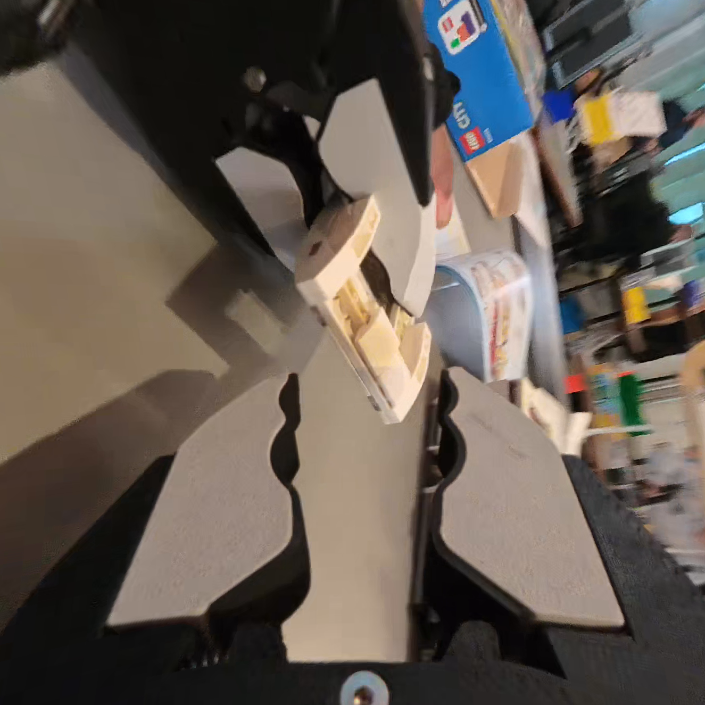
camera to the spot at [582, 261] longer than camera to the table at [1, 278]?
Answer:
Yes
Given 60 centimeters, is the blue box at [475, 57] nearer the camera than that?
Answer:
Yes
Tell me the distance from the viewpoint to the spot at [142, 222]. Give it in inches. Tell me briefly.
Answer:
From where the picture was taken, the spot at [142, 222] is about 7 inches away.
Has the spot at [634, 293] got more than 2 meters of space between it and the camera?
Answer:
Yes
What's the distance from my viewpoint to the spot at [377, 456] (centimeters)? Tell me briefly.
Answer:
Along the camera's viewing axis, the spot at [377, 456] is 24 centimeters out.
